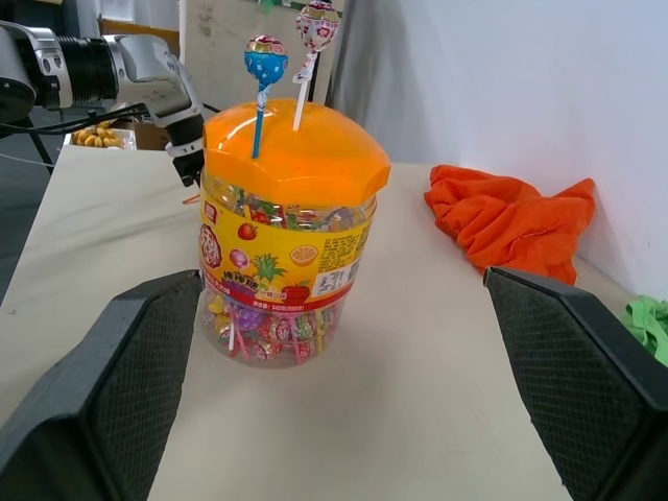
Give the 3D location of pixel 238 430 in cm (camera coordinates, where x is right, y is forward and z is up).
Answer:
(-7.0, 32.6, -14.7)

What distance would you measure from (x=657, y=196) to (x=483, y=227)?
0.851 feet

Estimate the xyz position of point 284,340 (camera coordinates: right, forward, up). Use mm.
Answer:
(-37, 364, -83)

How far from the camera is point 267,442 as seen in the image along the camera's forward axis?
0.322 m

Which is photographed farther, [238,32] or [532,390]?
[238,32]

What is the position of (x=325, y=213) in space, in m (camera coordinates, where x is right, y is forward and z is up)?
(-0.001, 0.296, 0.024)

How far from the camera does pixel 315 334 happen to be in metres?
0.383

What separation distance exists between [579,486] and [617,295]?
68.6 centimetres

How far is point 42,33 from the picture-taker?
1.147 ft

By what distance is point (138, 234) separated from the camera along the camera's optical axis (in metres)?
0.505

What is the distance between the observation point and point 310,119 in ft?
0.995

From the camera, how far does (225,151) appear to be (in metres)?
0.281

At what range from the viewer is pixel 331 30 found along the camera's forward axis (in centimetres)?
25.2

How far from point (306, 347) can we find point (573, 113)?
2.126 feet

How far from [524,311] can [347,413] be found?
30.6 cm

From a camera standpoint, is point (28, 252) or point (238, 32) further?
point (238, 32)

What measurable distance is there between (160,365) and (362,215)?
25.6cm

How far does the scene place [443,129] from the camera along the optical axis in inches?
40.70

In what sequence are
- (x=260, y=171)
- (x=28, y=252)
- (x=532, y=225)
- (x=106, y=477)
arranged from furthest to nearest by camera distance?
(x=532, y=225)
(x=28, y=252)
(x=260, y=171)
(x=106, y=477)

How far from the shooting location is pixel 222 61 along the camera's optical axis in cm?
106.6

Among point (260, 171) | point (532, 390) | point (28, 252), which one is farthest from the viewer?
point (28, 252)

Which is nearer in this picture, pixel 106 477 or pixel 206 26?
pixel 106 477

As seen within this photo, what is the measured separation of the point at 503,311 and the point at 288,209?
207 millimetres
